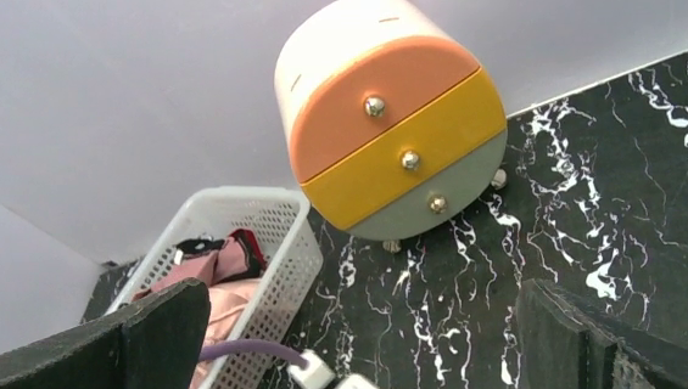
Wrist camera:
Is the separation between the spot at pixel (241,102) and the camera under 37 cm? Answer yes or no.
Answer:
No.
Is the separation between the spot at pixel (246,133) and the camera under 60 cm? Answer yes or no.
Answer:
No.
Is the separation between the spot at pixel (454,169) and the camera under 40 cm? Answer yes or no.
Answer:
No.
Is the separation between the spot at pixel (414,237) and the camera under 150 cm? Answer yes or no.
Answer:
Yes.
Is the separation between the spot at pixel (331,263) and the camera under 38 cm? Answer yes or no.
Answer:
No.
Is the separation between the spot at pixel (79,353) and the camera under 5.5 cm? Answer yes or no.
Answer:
No.
